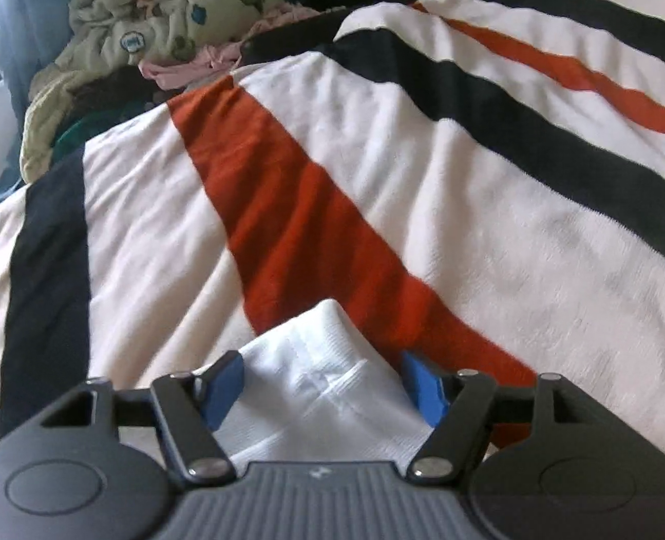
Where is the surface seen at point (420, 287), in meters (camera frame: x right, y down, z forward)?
(0.042, 0.008, 0.181)

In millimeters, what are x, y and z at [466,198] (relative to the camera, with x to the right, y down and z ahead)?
(79, -42, 214)

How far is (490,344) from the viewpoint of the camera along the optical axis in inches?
6.02

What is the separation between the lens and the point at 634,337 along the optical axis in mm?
131

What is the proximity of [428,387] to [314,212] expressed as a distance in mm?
149

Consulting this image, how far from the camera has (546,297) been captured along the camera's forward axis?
0.16 meters

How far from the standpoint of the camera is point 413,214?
0.21 metres

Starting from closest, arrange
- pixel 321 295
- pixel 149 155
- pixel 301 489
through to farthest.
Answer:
pixel 301 489 < pixel 321 295 < pixel 149 155

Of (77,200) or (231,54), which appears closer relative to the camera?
(77,200)

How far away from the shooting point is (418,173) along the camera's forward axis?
238 mm

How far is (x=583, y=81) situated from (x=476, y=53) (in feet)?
0.41

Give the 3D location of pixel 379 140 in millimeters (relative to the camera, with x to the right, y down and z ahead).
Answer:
(35, -95, 269)

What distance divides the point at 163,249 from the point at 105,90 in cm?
93.8

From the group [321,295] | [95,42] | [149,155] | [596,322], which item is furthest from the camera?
[95,42]

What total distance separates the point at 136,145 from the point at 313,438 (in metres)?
0.34

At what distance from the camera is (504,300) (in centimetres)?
16.5

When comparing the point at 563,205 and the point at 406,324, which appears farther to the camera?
the point at 563,205

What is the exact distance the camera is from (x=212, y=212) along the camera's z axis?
0.25 meters

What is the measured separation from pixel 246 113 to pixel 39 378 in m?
0.28

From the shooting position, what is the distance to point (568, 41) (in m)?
0.37

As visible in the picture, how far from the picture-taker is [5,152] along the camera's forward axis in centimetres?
98.8

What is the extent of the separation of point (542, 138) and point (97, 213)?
0.36 meters

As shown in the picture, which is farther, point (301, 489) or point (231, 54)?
point (231, 54)
